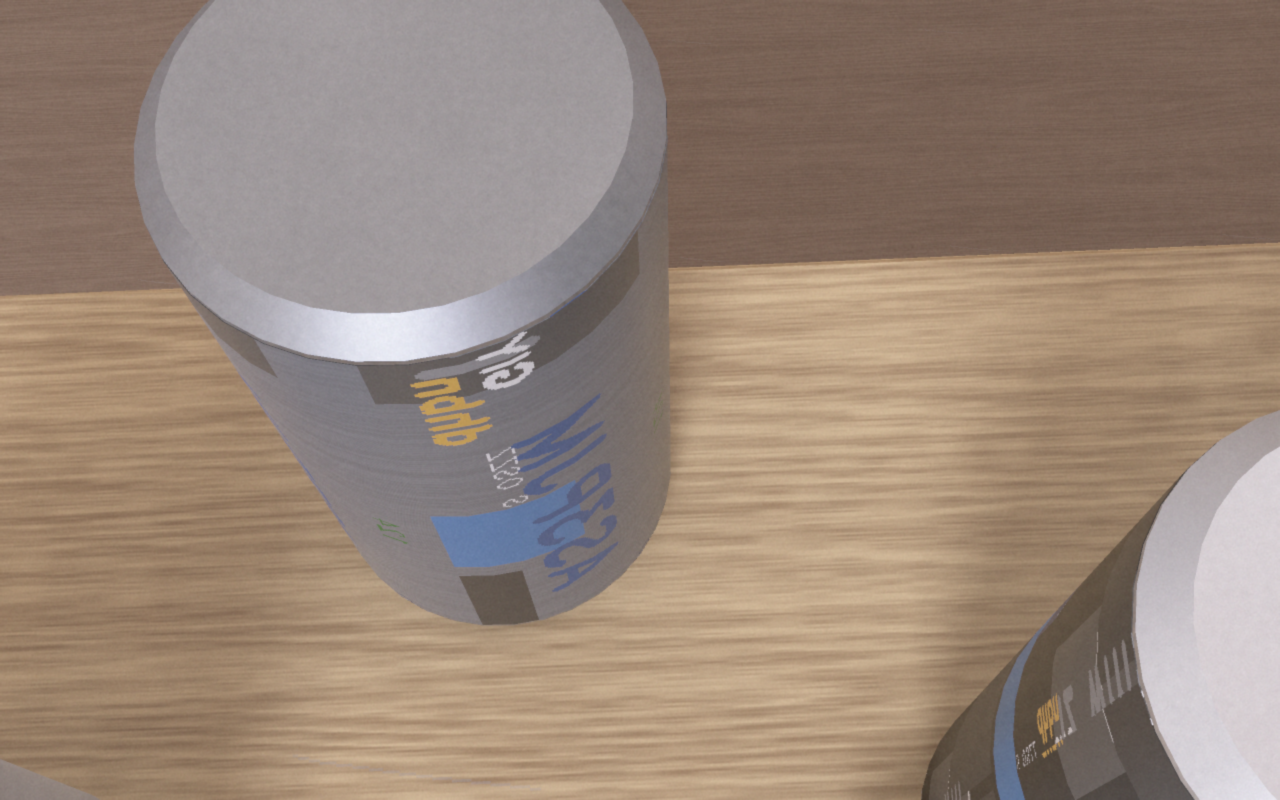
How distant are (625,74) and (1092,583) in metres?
0.081

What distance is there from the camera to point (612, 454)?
20.9 centimetres

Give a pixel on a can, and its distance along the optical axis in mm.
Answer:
(435, 274), 156 mm

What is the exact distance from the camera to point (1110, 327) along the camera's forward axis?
28.7cm

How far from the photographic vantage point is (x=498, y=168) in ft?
0.531

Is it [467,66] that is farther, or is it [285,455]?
[285,455]

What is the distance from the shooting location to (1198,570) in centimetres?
12.7

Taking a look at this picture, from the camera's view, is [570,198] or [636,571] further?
[636,571]

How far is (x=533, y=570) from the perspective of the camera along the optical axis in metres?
0.232

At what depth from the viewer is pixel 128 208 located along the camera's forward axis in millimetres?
1070

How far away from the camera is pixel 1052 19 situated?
44.26 inches

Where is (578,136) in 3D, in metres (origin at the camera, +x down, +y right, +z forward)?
(-0.031, -0.007, 0.163)

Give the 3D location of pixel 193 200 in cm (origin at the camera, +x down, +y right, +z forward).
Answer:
(-2.3, -5.2, 16.1)

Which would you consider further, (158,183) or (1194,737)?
(158,183)

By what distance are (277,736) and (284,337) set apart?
12.5 cm

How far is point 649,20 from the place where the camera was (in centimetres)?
113.4

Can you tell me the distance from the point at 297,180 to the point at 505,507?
0.062m

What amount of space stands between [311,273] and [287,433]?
45 millimetres
